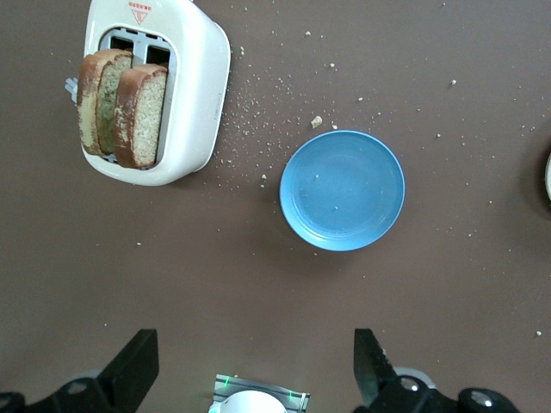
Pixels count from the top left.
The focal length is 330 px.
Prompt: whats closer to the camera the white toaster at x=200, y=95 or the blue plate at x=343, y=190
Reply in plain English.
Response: Out of the white toaster at x=200, y=95 and the blue plate at x=343, y=190, closest to the camera is the white toaster.

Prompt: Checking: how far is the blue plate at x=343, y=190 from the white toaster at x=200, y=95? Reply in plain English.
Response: The straight-line distance between the blue plate at x=343, y=190 and the white toaster at x=200, y=95 is 273 mm.

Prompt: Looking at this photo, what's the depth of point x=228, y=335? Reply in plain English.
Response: Relative to the camera, point x=228, y=335 sits at a depth of 647 mm.

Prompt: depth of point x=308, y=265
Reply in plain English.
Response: The distance from the camera to point x=308, y=265 comes out to 596 mm.

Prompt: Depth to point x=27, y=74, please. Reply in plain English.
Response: Point x=27, y=74 is at a depth of 523 mm.

